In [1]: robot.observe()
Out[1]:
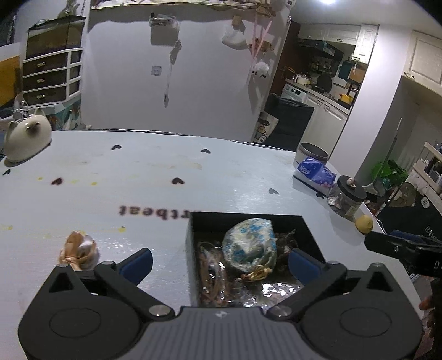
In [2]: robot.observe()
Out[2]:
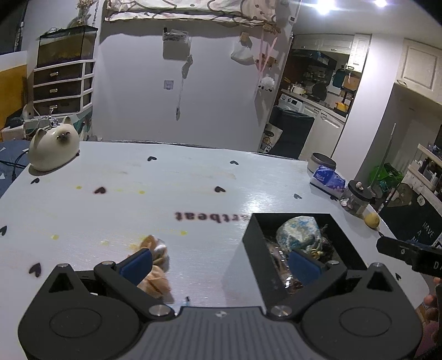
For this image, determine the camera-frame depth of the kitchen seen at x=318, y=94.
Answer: 2.604m
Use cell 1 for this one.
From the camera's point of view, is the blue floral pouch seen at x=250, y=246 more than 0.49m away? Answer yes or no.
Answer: no
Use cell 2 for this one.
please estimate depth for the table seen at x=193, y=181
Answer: 0.530m
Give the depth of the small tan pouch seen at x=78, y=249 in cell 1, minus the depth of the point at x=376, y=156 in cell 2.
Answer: -1.303m
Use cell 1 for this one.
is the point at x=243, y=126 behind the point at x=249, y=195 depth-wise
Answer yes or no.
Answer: yes
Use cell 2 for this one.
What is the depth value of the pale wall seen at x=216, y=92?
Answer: 1.124m
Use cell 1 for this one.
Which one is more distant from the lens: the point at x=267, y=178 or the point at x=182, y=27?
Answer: the point at x=182, y=27
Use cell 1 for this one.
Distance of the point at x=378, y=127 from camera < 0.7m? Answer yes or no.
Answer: no
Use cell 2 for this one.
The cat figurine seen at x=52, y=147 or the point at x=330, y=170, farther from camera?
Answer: the point at x=330, y=170
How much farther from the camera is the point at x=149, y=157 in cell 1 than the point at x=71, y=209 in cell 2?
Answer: 0.151m
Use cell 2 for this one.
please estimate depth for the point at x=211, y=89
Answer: 1.110m
